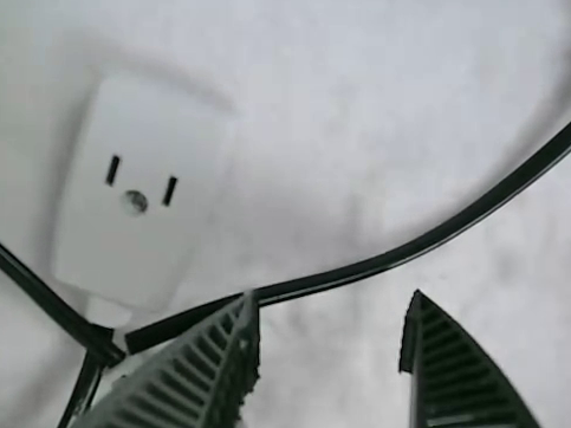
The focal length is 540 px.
Q1. Which is nearest the camera out of the spot at pixel (532,356) and the spot at pixel (116,293)?
A1. the spot at pixel (116,293)

Q2. Estimate the distance that separates the spot at pixel (375,13) and the spot at pixel (232,206). (Unit: inches)
A2. around 2.1 in

Q3. What distance separates the spot at pixel (375,13) from the camera? (Unit: inches)
A3. around 4.6 in

Q4. please estimate depth for the spot at pixel (472,287)
(Unit: inches)
A4. around 5.2 in

Q5. So is the spot at pixel (420,137) further from the camera than 7 in, would you say?
A5. no

Q6. Camera-to-spot at pixel (232,206) range? (Unit: inches)
A6. around 4.9 in

